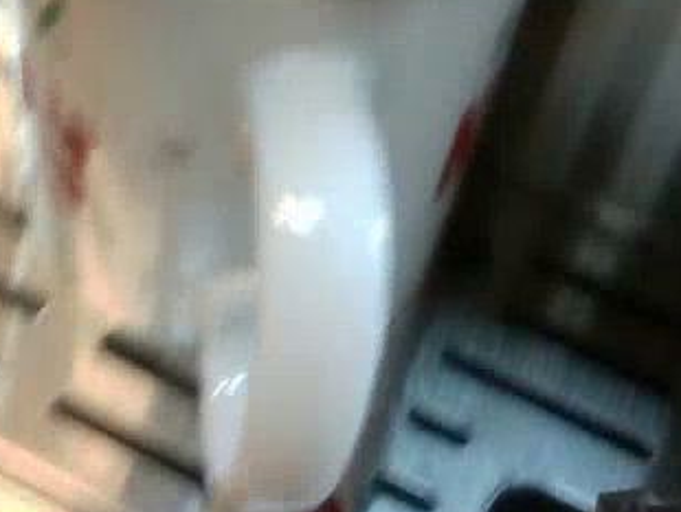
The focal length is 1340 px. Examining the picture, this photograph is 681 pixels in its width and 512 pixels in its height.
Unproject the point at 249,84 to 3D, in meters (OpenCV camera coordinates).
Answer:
(-0.012, -0.023, 0.183)

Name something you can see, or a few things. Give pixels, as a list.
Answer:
- mug [240, 137]

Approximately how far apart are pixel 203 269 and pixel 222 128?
3.6 centimetres

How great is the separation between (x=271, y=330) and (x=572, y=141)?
0.435ft

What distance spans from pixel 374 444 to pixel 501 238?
0.192 feet

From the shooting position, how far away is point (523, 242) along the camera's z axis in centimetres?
28.4

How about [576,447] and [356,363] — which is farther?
[576,447]

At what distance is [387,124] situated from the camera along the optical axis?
19.8 centimetres

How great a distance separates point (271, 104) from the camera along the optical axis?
17.5 cm

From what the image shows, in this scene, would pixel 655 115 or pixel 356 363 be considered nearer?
pixel 356 363

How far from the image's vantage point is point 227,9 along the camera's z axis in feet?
0.58

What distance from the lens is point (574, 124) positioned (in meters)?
0.28

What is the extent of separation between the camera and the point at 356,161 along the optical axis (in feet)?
0.55

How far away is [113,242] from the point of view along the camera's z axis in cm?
22.4

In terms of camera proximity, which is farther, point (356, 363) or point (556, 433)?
point (556, 433)

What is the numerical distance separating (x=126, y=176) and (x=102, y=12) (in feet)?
0.11

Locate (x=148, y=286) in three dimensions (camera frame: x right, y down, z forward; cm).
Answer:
(-3.3, 0.5, 23.0)

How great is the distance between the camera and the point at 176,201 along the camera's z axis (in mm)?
207
